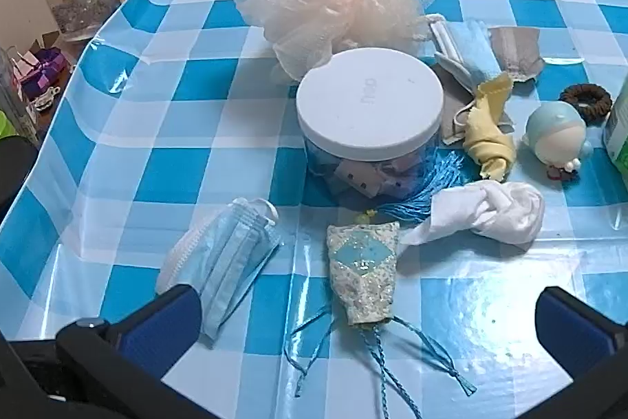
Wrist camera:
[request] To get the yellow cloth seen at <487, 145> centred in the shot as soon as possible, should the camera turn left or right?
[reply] Right.
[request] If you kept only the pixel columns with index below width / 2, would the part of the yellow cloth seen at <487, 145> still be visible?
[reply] No.
